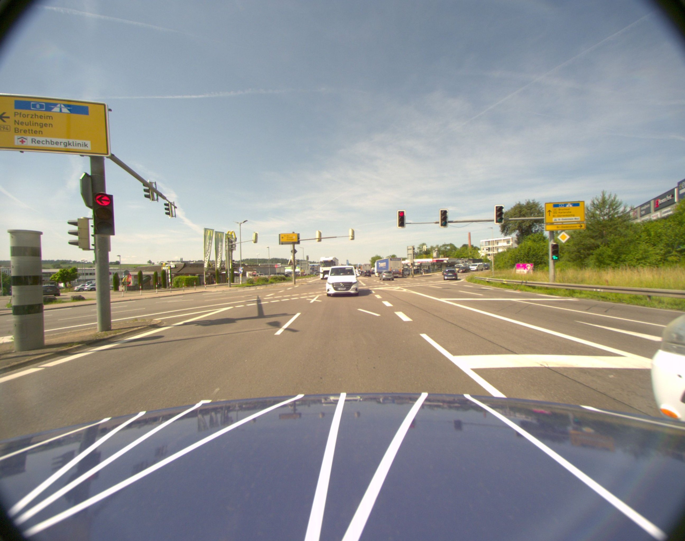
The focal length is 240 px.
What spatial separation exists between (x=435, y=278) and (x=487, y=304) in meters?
28.9

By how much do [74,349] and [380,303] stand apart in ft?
33.2

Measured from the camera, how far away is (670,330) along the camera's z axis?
21.4 ft

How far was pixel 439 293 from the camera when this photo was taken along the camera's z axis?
1635 centimetres

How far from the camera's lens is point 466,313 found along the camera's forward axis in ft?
29.9

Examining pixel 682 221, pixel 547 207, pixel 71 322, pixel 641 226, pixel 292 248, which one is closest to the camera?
pixel 71 322

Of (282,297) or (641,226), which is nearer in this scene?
(282,297)

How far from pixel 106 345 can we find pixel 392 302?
10228 millimetres

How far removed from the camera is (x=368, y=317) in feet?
27.3

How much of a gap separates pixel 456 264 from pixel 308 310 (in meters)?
72.1

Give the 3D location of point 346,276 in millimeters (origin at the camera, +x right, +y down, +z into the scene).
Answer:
(170, 232, 14607)

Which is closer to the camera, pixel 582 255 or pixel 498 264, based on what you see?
pixel 582 255

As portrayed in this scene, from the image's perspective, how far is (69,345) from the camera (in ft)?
19.6

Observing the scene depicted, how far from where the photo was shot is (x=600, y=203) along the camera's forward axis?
84.8 feet

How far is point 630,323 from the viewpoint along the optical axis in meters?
7.43

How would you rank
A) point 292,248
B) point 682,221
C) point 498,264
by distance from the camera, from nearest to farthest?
point 682,221
point 498,264
point 292,248

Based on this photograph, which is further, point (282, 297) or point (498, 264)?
point (498, 264)

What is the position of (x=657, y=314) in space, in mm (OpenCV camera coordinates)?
(11810, 1543, 9063)

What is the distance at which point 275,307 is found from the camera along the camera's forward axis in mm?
11302

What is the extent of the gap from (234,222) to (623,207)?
145 ft

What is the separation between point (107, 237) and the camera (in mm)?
6471

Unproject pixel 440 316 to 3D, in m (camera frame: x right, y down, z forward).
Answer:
(3.33, 1.49, 8.28)

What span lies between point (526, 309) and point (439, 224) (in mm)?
9374
